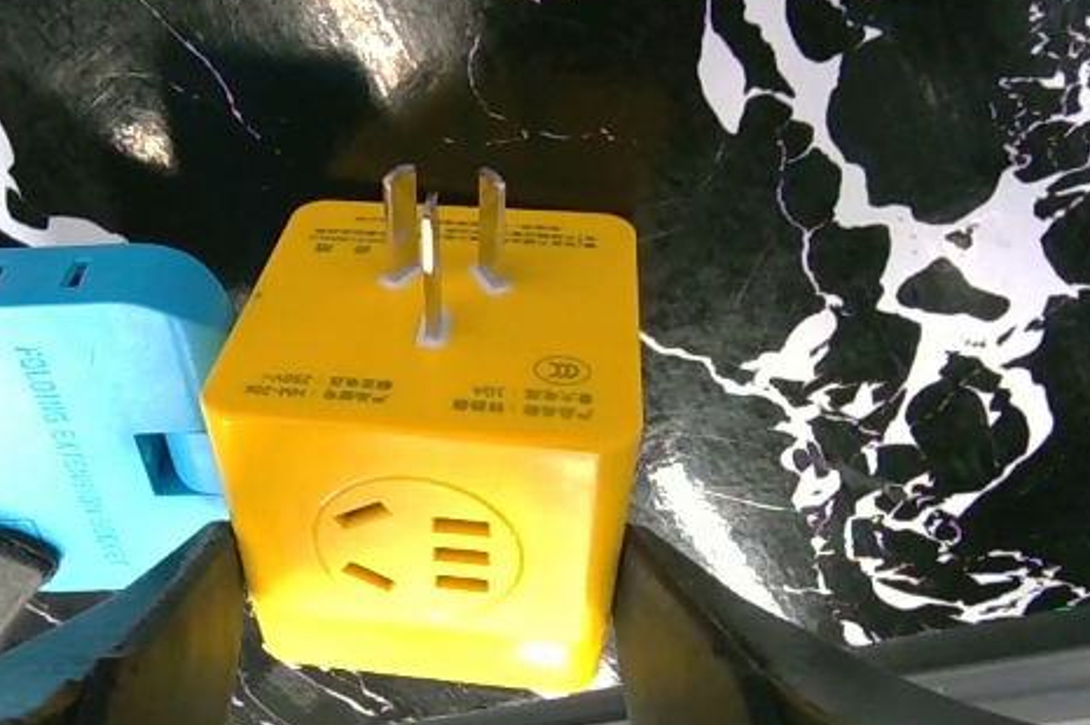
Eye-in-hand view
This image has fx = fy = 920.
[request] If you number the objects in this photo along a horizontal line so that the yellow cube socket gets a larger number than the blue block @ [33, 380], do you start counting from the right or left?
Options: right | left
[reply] left
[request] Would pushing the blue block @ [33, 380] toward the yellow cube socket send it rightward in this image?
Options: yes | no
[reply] yes
